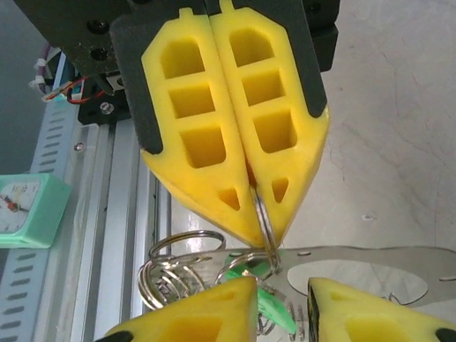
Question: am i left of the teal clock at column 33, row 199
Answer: no

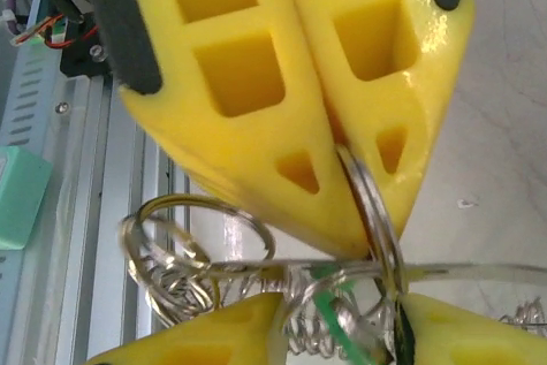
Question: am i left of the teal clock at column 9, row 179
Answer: no

